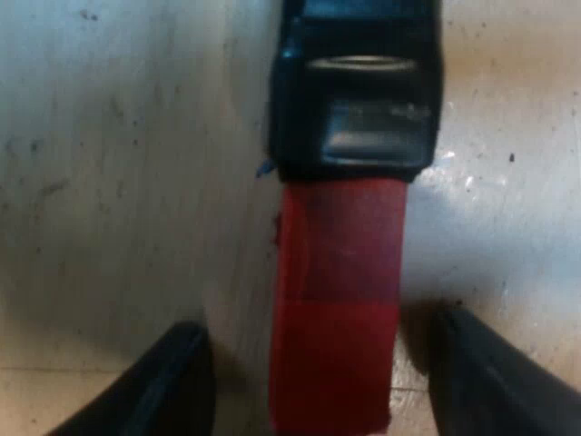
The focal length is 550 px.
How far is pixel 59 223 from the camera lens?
110 millimetres

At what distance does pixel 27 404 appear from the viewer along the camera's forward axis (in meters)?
0.12

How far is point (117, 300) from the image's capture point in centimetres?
11.6

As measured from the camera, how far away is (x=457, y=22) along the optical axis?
10.1 centimetres

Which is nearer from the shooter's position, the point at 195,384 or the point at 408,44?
the point at 408,44

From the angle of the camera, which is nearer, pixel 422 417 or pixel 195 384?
pixel 195 384

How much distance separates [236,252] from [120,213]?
24mm

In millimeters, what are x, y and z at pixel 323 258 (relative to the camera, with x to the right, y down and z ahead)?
(5, 5, 97)

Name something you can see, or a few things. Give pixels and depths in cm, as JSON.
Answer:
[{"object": "handle", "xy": [355, 100], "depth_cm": 8.6}]

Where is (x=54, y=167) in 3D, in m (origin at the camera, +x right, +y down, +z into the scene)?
(-0.047, -0.012, 0.106)

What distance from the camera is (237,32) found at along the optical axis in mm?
100

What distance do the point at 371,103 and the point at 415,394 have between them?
0.07 meters

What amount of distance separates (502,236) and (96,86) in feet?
0.28

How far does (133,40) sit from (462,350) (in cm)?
8.0

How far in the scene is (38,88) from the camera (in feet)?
0.33

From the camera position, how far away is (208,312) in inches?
4.63

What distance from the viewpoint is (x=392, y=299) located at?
99 mm
